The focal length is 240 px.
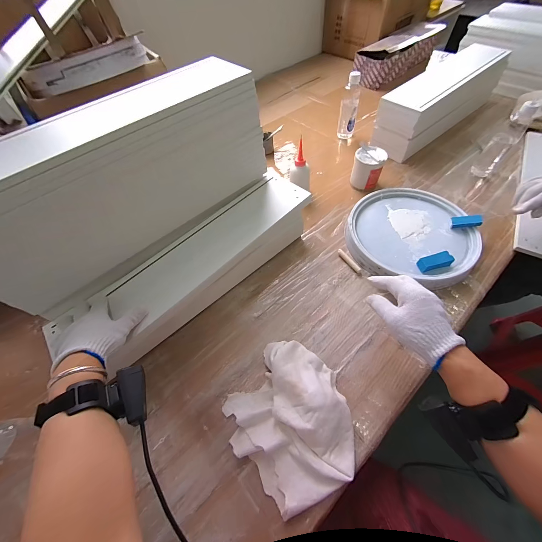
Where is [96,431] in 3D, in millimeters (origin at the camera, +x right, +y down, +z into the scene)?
(-183, 169, 256)

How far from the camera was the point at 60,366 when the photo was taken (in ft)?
1.02

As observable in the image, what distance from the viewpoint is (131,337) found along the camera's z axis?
1.339ft

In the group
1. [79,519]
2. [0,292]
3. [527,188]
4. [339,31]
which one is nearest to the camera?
[79,519]

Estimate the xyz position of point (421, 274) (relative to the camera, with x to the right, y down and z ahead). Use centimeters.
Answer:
(33.3, 0.9, 53.8)

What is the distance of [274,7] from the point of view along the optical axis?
44.83 inches

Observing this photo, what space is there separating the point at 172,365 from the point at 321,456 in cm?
31.5

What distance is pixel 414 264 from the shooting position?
55.5 cm

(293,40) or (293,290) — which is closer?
(293,290)

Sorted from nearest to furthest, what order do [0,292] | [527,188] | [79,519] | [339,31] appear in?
[79,519], [0,292], [527,188], [339,31]

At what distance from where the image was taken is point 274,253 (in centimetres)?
59.2

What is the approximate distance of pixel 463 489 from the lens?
0.42 metres

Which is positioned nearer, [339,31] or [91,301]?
[91,301]

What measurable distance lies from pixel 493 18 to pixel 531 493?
1686mm

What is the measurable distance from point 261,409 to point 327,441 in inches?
4.60

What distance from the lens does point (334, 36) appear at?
4.235ft

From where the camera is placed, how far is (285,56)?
132.0 cm

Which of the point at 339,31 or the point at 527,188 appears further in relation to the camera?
the point at 339,31

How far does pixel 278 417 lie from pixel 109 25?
857mm

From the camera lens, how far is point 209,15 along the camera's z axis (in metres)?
1.01

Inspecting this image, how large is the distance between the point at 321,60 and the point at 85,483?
180.5cm

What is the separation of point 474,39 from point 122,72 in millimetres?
1388

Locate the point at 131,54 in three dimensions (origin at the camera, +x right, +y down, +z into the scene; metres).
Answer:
(-0.347, -0.538, 0.602)
